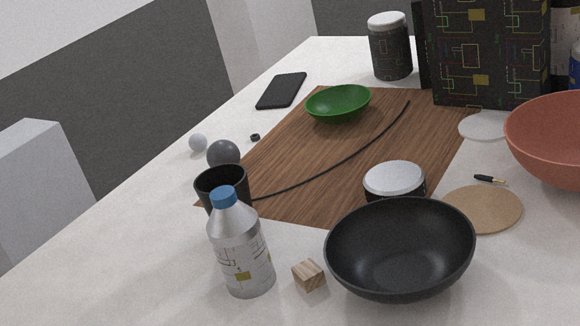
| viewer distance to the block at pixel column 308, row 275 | 27.8 in |
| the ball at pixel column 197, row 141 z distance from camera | 41.9 in |
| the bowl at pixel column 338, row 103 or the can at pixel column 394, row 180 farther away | The bowl |
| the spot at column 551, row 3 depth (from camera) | 35.3 in |
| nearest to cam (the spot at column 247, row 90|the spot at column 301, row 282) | The spot at column 301, row 282 |
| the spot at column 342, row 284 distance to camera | 25.4 in |
